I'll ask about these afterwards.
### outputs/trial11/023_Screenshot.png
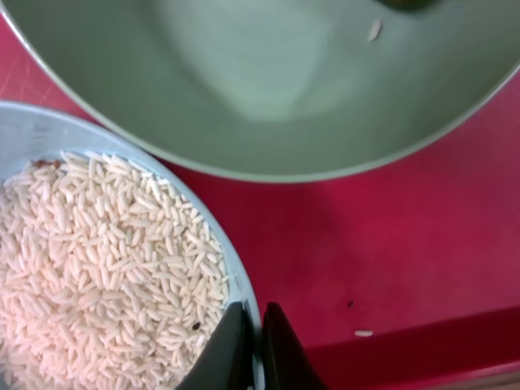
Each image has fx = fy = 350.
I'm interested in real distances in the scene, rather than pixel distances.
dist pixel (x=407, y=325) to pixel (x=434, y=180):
5.7 centimeters
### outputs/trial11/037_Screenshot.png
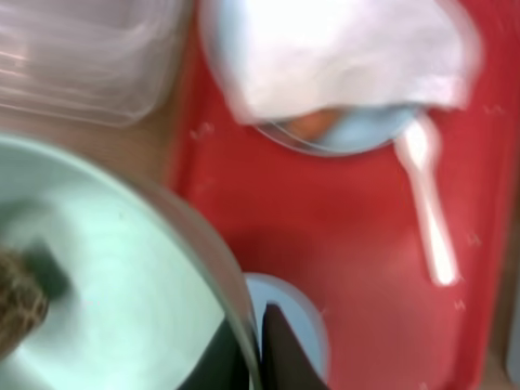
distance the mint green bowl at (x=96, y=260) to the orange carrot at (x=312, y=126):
18.5 centimeters
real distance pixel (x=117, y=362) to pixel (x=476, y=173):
33.7 centimeters
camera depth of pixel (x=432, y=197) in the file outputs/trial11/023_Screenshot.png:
12.5 centimeters
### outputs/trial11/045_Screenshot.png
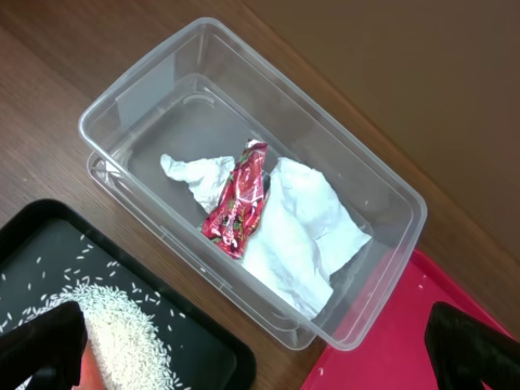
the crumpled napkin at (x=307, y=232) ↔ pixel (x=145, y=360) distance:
21.9 centimeters
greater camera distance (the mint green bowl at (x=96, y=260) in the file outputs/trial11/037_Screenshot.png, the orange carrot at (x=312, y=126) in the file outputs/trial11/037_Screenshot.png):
the orange carrot
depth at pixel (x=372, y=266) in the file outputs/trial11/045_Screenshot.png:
40.2 centimeters
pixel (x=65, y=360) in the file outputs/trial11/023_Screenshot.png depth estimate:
11.9 centimeters
